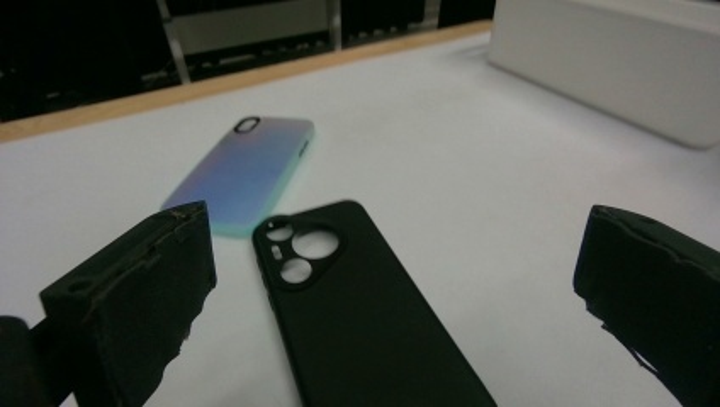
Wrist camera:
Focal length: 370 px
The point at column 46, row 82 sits 1615 millimetres from the camera.
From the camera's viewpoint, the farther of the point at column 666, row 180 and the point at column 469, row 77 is the point at column 469, row 77.
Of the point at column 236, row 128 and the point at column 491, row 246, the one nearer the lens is the point at column 491, row 246.
